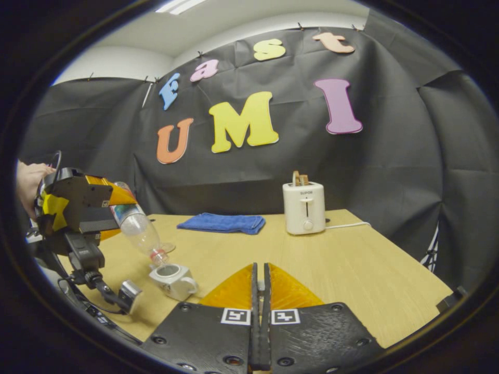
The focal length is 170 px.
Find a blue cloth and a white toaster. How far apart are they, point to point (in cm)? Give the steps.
Blue cloth: pixel (210, 222), depth ≈ 64.7 cm
White toaster: pixel (302, 196), depth ≈ 46.9 cm
Difference across the image ≈ 35.5 cm
Depth difference = 64.7 - 46.9 = 17.8 cm
Straight-line distance = √(difference across the image² + depth difference²) = √(35.5² + 17.8²) = 39.7 cm
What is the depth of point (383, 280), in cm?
18.9
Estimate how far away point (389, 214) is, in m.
0.557
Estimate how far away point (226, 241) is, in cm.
49.0
